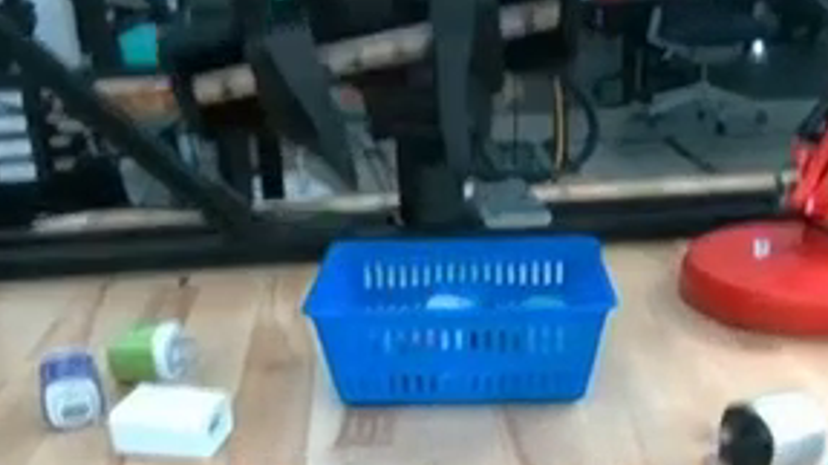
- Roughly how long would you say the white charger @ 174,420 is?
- Around 2.3 inches.
